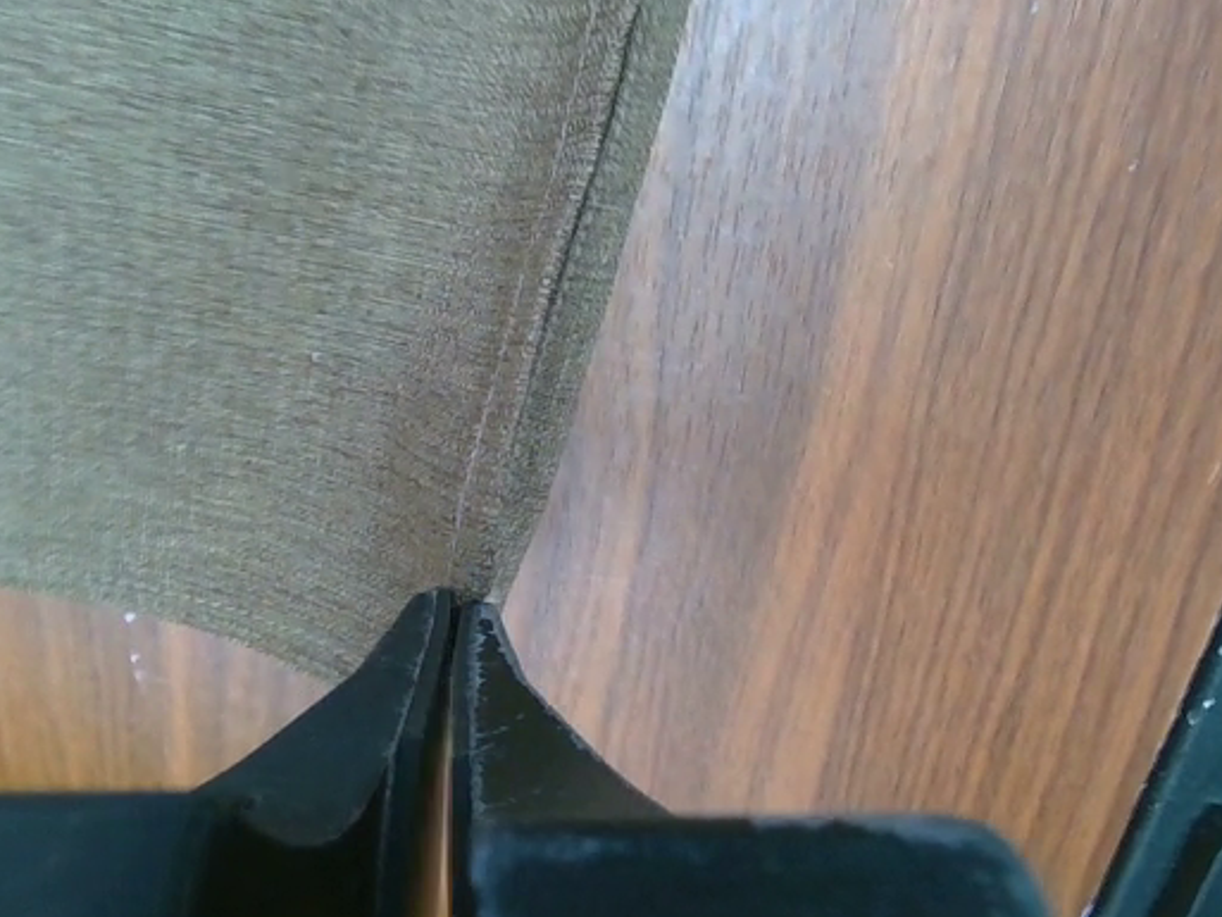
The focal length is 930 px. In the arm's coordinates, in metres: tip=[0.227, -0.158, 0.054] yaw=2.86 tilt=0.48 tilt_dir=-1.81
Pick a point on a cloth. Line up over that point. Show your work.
Cloth: pixel (175, 220)
Going straight down, the gripper lands at: (465, 519)
Offset right in the image: about -0.052 m
Offset up in the image: about 0.057 m
Image right, in the arm's axes = (cos(yaw), sin(yaw)) = (cos(2.86), sin(2.86)) = (-0.961, 0.278)
Image up, in the arm's axes = (-sin(yaw), cos(yaw)) = (-0.278, -0.961)
Move = offset right * image right + offset up * image up = -0.052 * (-0.961, 0.278) + 0.057 * (-0.278, -0.961) = (0.034, -0.069) m
Goal = tip + move = (0.227, -0.158) + (0.034, -0.069) = (0.261, -0.227) m
Length of the move = sqrt(0.034^2 + (-0.069)^2) = 0.077 m
Lined up already (within 0.02 m)? 0.077 >= 0.02, so no
